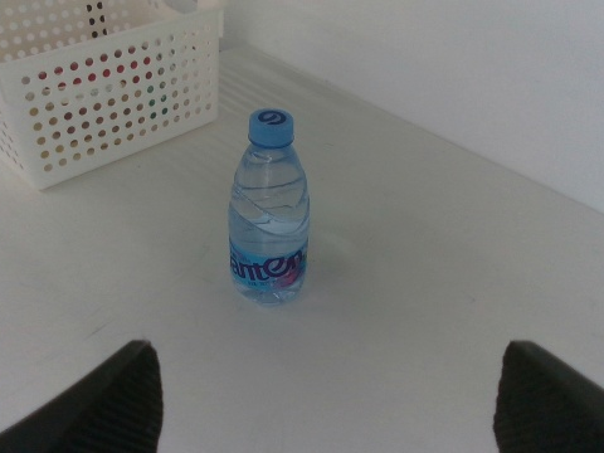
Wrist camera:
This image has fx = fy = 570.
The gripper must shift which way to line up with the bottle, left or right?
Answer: Left.
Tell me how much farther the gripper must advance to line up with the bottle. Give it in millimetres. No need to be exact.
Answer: Around 290 millimeters.
